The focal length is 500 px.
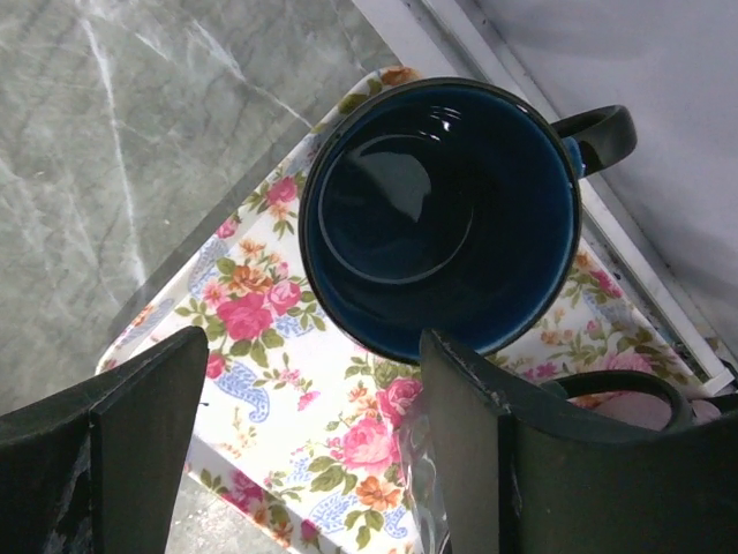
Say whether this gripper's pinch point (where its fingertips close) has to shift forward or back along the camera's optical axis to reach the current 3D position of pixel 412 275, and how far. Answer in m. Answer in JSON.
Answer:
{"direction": "forward", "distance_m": 0.081}

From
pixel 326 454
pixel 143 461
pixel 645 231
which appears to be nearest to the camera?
pixel 143 461

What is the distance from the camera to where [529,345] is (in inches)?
10.46

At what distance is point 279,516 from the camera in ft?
0.870

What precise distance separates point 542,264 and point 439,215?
0.060 meters

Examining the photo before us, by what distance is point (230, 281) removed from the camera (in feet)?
0.776

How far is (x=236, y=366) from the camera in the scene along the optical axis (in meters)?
0.247

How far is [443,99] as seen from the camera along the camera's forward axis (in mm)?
167

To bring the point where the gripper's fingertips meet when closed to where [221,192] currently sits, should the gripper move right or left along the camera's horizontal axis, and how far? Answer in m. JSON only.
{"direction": "left", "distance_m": 0.052}

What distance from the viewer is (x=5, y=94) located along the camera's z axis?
0.207m

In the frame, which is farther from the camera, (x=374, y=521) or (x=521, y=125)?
(x=374, y=521)

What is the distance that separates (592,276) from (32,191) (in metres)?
0.268

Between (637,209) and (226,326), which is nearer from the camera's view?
(226,326)

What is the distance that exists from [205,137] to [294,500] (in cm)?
19.4

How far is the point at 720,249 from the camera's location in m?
0.256

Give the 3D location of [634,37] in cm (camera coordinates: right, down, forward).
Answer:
(9.8, -8.8, 19.0)

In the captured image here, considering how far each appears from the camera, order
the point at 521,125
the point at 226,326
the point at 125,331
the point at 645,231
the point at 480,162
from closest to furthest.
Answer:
the point at 521,125 → the point at 480,162 → the point at 125,331 → the point at 226,326 → the point at 645,231

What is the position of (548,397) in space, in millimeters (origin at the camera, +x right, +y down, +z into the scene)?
(32, 22, 93)

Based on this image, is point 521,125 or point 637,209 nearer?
point 521,125

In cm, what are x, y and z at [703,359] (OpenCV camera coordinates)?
(19.5, 4.8, 30.5)

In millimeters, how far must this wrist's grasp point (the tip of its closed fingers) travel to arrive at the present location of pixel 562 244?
89

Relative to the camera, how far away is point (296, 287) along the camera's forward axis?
24.2cm

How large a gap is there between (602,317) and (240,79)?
0.215m

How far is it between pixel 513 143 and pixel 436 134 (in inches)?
1.42

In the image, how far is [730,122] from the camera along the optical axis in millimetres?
186

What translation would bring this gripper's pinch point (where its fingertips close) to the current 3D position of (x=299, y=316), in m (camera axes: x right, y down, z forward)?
(-0.018, 0.002, 0.097)
